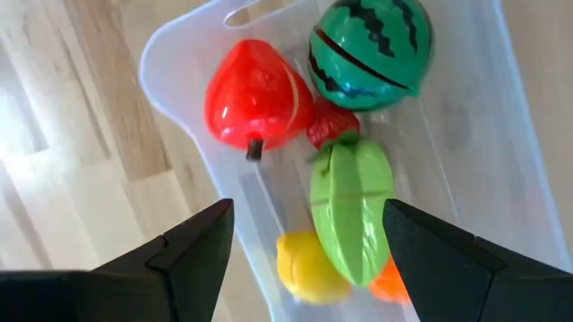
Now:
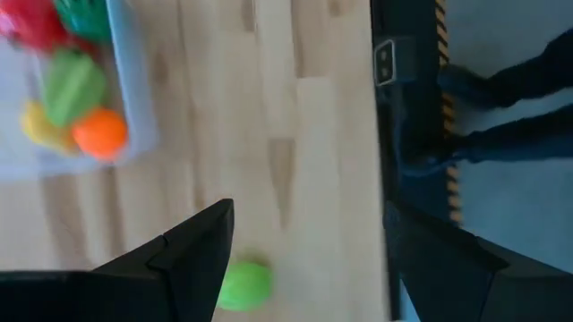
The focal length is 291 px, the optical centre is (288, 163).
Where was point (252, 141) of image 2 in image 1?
out of view
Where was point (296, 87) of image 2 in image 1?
out of view
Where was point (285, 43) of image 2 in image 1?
out of view
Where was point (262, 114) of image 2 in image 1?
out of view
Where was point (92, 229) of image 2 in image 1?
out of view
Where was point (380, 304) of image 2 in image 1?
out of view
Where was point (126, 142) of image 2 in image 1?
hidden
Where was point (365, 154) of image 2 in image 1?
out of view
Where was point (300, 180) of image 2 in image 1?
out of view
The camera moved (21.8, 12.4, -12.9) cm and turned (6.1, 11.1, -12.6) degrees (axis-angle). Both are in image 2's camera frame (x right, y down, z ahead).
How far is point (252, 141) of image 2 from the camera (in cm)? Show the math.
Same point in image 1: out of view, so can't triangulate
Depth by eye ≈ 34.5 cm
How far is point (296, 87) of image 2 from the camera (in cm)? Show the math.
Same point in image 1: out of view, so can't triangulate
Depth by eye ≈ 34.4 cm
